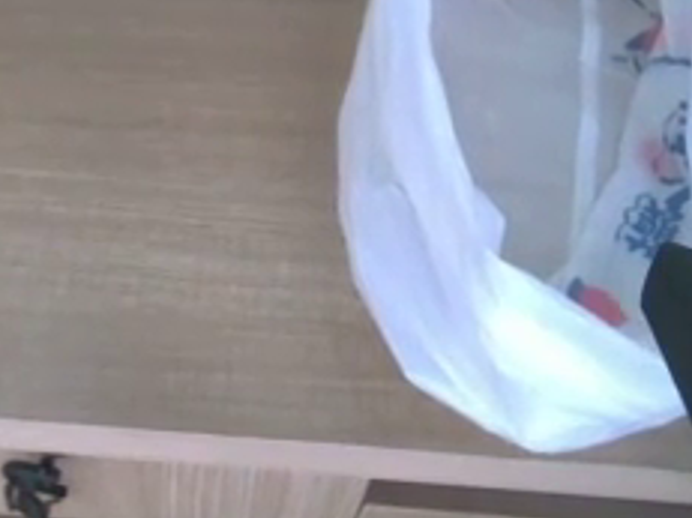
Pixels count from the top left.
the counter at (76, 160) further than 100 cm from cam
no

Of the two, point (411, 402) and point (552, 513), which is closest to the camera?
point (411, 402)

Who's closer to the camera, point (289, 279) or point (453, 250)?
point (453, 250)

what depth is point (151, 291) at
41.1 cm

How far away does point (558, 247) sit from the point where this was shot?
45.8 cm

Estimate depth: point (432, 145).
34.3 cm

